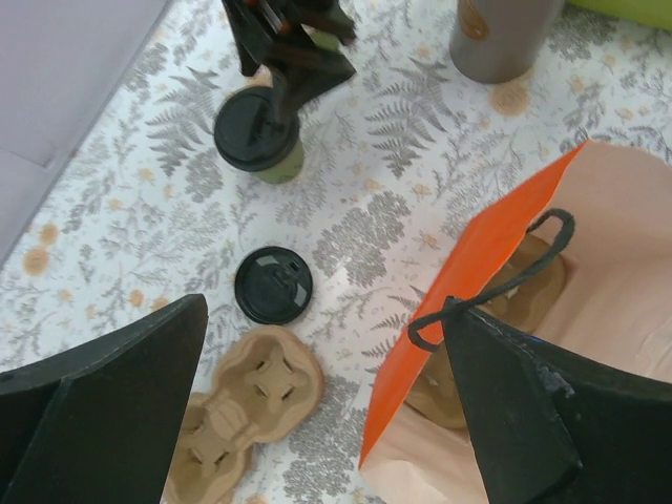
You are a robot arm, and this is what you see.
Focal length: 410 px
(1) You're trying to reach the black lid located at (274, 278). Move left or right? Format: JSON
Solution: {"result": "left"}
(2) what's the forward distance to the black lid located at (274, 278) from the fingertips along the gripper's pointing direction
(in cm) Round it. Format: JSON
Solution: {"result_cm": 21}
